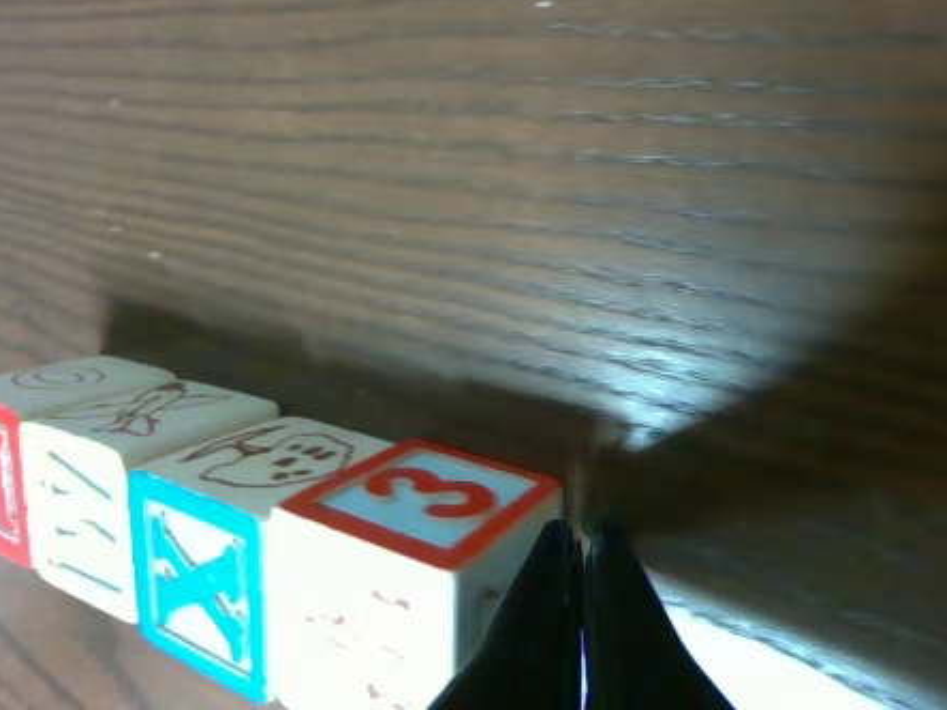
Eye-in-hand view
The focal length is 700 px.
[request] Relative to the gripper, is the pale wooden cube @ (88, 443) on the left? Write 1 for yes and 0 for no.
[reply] 1
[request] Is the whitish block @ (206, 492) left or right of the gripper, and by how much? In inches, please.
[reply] 2.0 in left
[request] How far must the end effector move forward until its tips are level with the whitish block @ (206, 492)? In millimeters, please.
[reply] 6 mm
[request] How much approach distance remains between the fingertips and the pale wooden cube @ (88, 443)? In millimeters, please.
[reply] 18 mm
